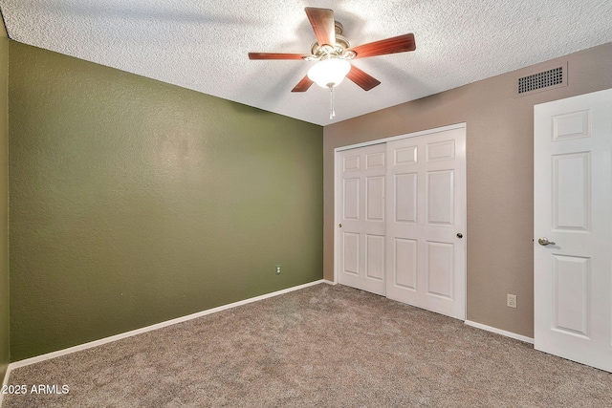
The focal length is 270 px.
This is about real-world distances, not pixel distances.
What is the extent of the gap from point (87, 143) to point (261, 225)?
197 centimetres

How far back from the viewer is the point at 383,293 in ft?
11.9

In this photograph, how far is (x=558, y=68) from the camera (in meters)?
2.32

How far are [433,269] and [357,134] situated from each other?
2.05m

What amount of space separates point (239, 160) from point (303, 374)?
2403 millimetres

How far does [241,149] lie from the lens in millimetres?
3381

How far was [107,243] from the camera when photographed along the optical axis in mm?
2461

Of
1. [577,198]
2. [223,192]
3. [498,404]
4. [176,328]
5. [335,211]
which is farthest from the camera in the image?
[335,211]

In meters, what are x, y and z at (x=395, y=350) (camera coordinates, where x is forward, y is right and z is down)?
(2.30, 0.76, 1.24)

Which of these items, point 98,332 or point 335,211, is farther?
point 335,211

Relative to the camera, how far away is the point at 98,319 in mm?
2414

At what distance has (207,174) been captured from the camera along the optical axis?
122 inches

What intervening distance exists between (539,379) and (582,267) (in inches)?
36.6

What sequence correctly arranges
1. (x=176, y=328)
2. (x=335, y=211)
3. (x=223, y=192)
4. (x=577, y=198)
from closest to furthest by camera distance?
(x=577, y=198) < (x=176, y=328) < (x=223, y=192) < (x=335, y=211)

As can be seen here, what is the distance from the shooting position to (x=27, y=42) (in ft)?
6.91

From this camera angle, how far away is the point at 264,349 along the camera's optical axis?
2.32 meters

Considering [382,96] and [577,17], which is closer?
[577,17]

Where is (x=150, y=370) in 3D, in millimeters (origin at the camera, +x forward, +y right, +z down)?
(2039, -1168, 1250)

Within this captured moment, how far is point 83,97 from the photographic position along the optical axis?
235 cm

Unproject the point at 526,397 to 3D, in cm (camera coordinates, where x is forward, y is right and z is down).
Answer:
(174, 141, 125)

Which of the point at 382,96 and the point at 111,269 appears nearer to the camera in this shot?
the point at 111,269

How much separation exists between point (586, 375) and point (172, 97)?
4256 mm

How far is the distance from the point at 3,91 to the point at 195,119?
1.43 meters
